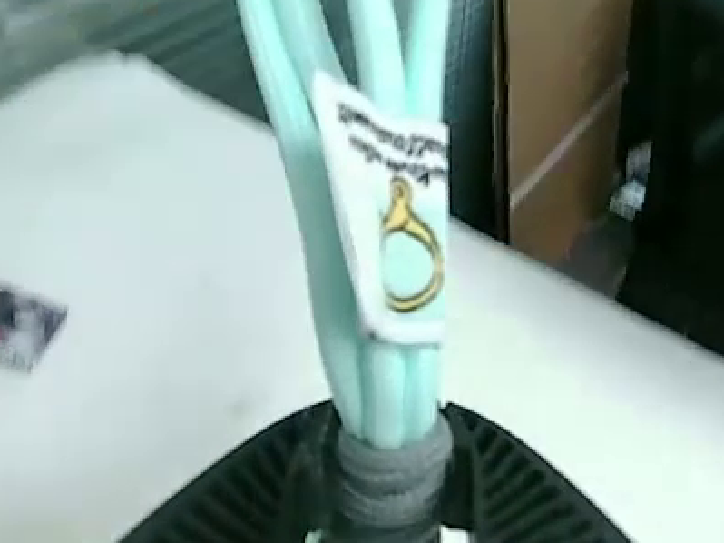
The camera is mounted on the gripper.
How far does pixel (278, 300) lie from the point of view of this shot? 53.2 cm.
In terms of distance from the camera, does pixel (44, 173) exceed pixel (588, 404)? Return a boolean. True
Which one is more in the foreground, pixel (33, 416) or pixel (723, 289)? Pixel (33, 416).
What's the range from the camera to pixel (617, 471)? 44.1 cm.
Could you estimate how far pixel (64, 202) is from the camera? 60.0 cm.
